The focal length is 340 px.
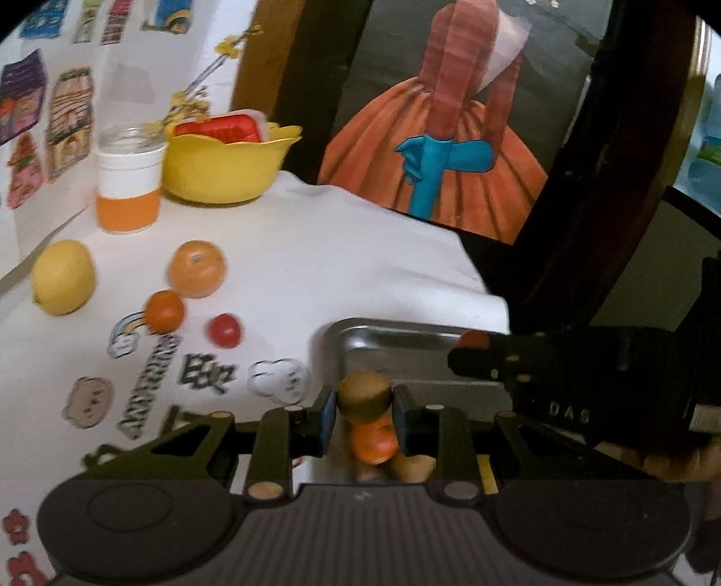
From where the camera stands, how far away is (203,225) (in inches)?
13.63

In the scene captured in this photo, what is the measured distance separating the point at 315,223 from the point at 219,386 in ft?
0.923

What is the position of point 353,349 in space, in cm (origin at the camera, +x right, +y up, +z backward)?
(-0.7, -2.9, -25.8)

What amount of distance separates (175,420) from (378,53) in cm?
76.7

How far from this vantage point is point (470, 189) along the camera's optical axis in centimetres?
80.1

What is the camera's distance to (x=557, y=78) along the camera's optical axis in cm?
60.1

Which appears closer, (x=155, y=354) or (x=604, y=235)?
(x=155, y=354)

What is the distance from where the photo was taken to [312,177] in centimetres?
75.9

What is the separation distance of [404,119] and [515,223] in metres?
0.440

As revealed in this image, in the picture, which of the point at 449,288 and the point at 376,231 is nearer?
the point at 449,288

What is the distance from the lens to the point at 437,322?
32.6 centimetres

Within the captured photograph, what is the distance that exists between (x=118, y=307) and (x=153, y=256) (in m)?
0.082

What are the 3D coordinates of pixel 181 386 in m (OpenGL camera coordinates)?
(-0.115, -0.047, -0.186)

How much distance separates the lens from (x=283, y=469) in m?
0.069

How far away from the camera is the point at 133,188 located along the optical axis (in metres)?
0.263

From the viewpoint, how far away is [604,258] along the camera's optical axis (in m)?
0.690

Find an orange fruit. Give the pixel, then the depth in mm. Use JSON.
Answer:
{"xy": [374, 444], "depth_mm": 176}

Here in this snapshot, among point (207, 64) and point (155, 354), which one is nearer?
point (155, 354)

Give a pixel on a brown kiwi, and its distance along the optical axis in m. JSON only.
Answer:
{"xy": [364, 395], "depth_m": 0.152}
